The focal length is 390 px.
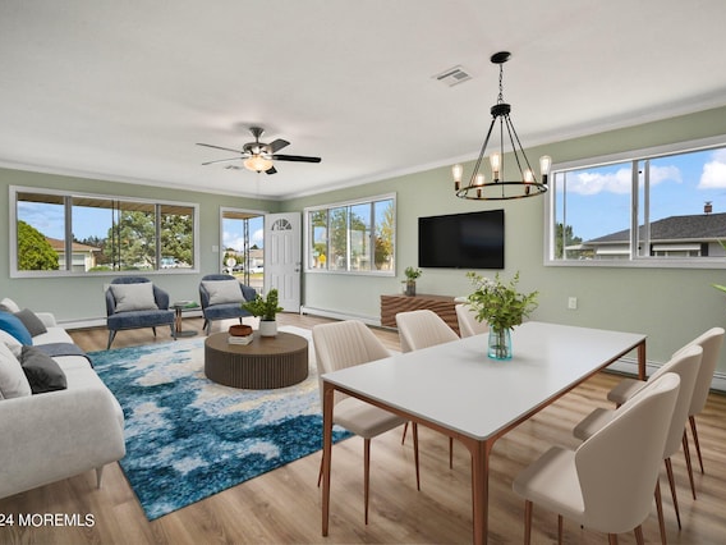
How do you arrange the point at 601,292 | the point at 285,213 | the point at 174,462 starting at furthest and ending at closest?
the point at 285,213 > the point at 601,292 > the point at 174,462

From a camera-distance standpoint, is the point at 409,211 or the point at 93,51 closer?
the point at 93,51

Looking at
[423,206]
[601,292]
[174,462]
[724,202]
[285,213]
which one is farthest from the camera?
[285,213]

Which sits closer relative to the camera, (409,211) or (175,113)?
(175,113)

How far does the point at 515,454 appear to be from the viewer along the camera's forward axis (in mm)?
2409

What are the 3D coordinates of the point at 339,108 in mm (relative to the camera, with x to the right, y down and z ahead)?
(-219, -1538, 3709)

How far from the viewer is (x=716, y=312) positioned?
342 centimetres

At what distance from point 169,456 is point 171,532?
2.42 ft

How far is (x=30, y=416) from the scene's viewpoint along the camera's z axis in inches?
69.9

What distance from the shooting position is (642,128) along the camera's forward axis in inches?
150

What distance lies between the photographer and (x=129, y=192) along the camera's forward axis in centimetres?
697

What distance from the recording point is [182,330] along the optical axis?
20.5ft

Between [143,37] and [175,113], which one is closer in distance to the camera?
[143,37]

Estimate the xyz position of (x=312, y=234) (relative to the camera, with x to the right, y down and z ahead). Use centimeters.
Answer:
(-104, -78, 820)

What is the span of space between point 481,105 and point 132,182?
606cm

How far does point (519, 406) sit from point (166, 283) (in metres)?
7.34

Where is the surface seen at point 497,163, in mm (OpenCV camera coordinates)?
(904, -731, 2614)

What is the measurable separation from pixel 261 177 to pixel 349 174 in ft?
5.06

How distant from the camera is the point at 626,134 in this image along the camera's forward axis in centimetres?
392

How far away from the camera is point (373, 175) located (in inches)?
259

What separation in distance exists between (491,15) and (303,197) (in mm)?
6396

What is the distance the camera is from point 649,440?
1095mm

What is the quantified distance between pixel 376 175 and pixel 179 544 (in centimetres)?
567
